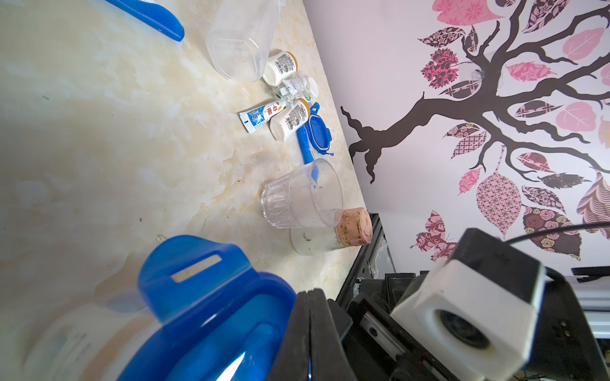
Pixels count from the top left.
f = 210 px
In the tool frame, the up-or-down offset from the tool line to the white bottle at pixel (287, 122) is 0.5 in up.
From the viewpoint of this photo, the white bottle at pixel (287, 122) is 13.8 in away.
The horizontal offset in the image from the tool tip to the white bottle at pixel (287, 122) is 1.3 in left.
